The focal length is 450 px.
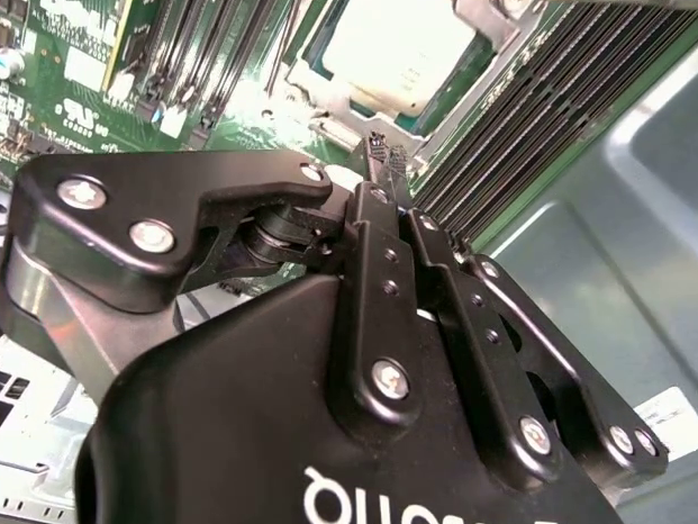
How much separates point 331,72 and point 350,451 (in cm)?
13.4

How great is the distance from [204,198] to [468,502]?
0.070 metres

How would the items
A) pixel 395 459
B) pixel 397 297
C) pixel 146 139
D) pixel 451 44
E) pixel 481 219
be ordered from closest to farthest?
pixel 395 459, pixel 397 297, pixel 451 44, pixel 146 139, pixel 481 219

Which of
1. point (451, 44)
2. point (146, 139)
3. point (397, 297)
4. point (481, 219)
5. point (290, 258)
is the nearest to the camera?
point (397, 297)

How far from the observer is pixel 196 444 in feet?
0.177

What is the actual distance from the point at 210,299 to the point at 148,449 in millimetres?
211

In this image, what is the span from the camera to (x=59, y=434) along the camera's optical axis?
0.580ft

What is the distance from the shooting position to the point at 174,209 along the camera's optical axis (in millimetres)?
81

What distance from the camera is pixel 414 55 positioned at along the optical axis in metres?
0.154

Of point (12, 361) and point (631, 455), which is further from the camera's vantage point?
point (12, 361)

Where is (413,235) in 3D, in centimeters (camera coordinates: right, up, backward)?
(1.8, 0.7, -12.4)

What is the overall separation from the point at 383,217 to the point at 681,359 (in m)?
0.091

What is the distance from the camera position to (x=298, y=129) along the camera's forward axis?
7.00 inches

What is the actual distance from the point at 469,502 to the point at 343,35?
5.59 inches

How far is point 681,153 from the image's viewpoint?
0.504 ft

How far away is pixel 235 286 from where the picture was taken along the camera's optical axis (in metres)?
0.237

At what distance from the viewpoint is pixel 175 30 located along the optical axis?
152mm

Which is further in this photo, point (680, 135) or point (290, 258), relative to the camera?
point (680, 135)

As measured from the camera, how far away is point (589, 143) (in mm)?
183

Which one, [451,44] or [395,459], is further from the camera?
[451,44]

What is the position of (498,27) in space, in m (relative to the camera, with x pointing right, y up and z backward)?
(0.051, 0.080, -0.151)

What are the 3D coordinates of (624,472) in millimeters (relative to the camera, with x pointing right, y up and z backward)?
(54, -41, -87)
